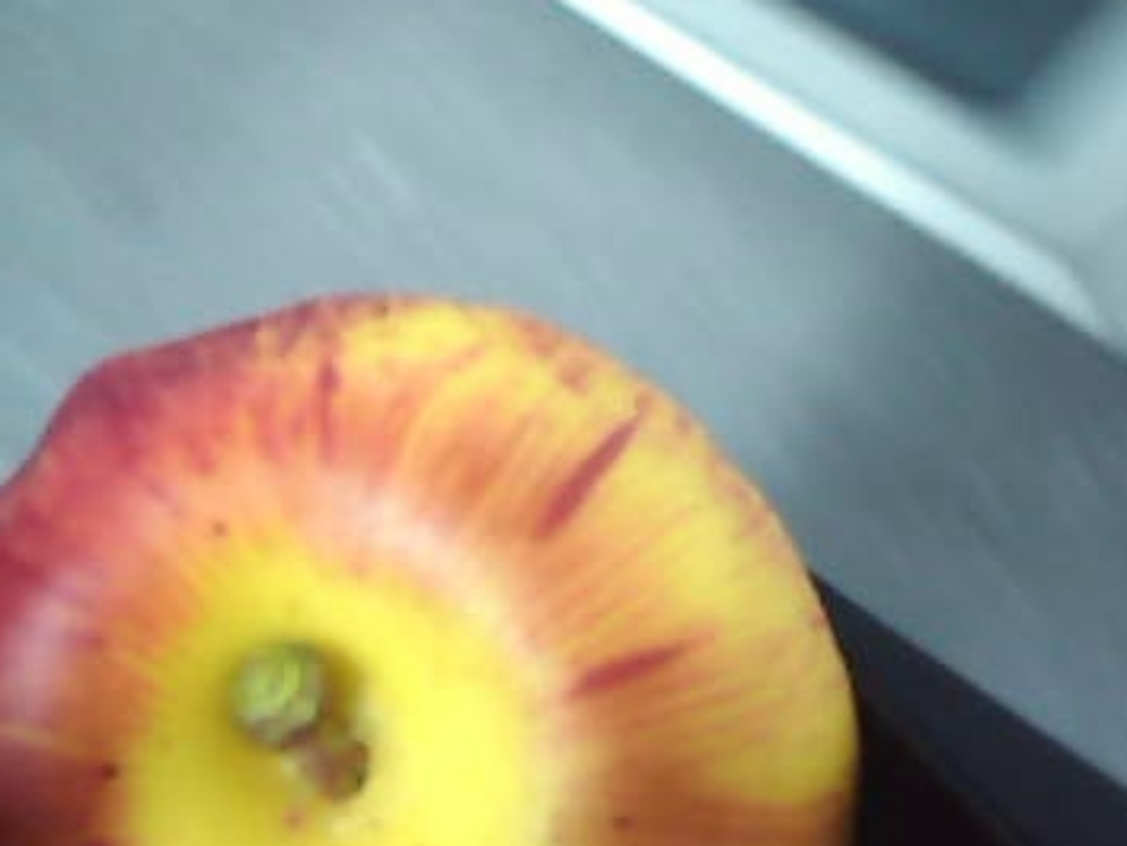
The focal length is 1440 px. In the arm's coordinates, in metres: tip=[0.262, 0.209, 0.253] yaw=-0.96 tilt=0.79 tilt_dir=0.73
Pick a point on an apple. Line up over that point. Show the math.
Apple: at (365, 678)
Where the gripper would land: (368, 622)
Gap right in the picture ≈ 0.003 m
Gap up in the picture ≈ -0.010 m
Picture right, in the arm's axes = (cos(yaw), sin(yaw)) = (cos(-0.96), sin(-0.96)) = (0.574, -0.819)
Picture up, in the arm's axes = (-sin(yaw), cos(yaw)) = (0.819, 0.574)
Move = gap right × picture right + gap up × picture up = 0.003 × (0.574, -0.819) + (-0.010) × (0.819, 0.574) = (-0.006, -0.008) m
Target = tip + move = (0.262, 0.209) + (-0.006, -0.008) = (0.256, 0.201) m
Length of the move = √((-0.006)² + (-0.008)²) = 0.010 m
Already lined up (within 0.02 m)? 0.010 < 0.02, so yes
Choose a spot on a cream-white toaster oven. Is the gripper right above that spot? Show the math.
Cream-white toaster oven: at (1099, 154)
Where the gripper would land: (368, 622)
Gap right in the picture ≈ 0.131 m
Gap up in the picture ≈ 0.115 m
Picture right, in the arm's axes = (cos(yaw), sin(yaw)) = (cos(-0.96), sin(-0.96)) = (0.574, -0.819)
Picture up, in the arm's axes = (-sin(yaw), cos(yaw)) = (0.819, 0.574)
Move = gap right × picture right + gap up × picture up = 0.131 × (0.574, -0.819) + 0.115 × (0.819, 0.574) = (0.169, -0.041) m
Target = tip + move = (0.262, 0.209) + (0.169, -0.041) = (0.431, 0.168) m
Length of the move = √(0.169² + (-0.041)²) = 0.174 m
Lined up (within 0.02 m)? 0.174 ≥ 0.02, so no
